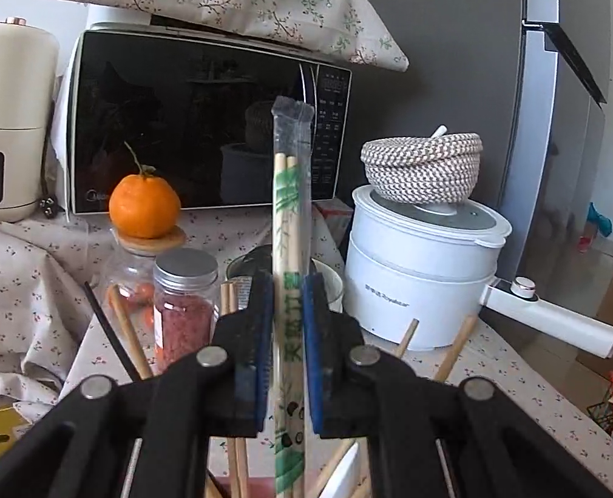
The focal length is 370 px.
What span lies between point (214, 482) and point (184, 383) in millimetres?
147

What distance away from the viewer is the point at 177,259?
0.322 m

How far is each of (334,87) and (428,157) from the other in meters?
0.245

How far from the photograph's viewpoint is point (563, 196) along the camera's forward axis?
701mm

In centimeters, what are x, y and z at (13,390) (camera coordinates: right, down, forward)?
(-43.9, 24.3, 41.5)

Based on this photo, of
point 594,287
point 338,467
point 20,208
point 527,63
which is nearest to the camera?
point 338,467

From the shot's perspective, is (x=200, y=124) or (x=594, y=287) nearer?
(x=200, y=124)

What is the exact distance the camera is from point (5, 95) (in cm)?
34.8

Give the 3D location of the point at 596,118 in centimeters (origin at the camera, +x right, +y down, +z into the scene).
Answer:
(88.1, -34.2, 81.8)

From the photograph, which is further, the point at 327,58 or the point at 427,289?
the point at 327,58

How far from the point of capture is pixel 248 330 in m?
0.094

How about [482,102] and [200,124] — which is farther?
[482,102]

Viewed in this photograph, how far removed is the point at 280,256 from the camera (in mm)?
130

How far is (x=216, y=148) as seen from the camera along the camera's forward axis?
0.515 meters

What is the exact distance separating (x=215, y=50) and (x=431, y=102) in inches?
17.42

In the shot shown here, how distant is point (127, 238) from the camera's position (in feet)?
1.259

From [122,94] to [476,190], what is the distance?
1.979ft

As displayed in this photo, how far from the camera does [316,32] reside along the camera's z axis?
50.0 centimetres

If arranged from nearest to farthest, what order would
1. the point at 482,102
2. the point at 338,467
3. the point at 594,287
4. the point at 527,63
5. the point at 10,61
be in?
the point at 338,467
the point at 10,61
the point at 527,63
the point at 482,102
the point at 594,287

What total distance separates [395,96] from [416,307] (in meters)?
0.494

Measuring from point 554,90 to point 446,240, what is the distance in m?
0.354

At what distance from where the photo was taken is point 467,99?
0.613 meters

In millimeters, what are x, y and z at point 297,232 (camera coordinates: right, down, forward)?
(-3, -6, 133)
